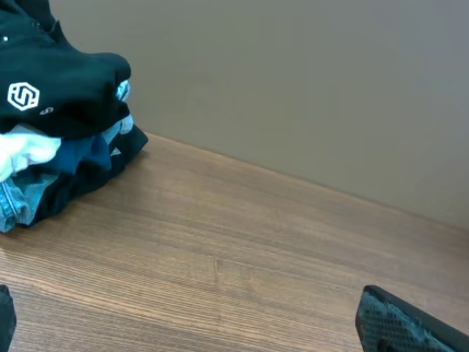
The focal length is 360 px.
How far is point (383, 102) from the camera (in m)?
0.580
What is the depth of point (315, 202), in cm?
59.8
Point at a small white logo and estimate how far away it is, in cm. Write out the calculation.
Location: (24, 94)
Edges: (8, 96), (38, 96)
Size in the image = 38 - 8 = 30 px
Physical size: about 2.2 cm
Depth = focal length * physical size / size in the image = 360 * 2.2 / 30 = 26.4 cm
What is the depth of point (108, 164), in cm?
40.2
